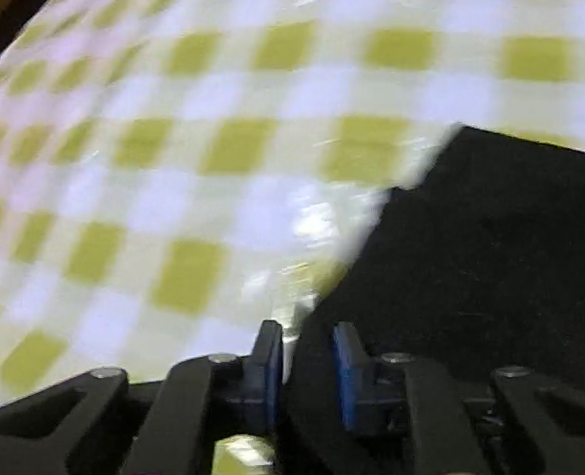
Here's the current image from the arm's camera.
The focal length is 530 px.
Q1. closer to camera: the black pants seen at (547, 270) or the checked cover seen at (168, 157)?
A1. The black pants.

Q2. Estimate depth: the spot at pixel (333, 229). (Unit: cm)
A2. 34.1 centimetres.

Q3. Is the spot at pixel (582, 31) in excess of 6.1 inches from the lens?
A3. Yes.

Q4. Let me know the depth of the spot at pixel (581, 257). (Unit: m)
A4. 0.258 metres.

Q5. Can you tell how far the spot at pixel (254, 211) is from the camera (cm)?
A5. 37.2 centimetres.

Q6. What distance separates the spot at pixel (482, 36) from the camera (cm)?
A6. 37.8 centimetres.

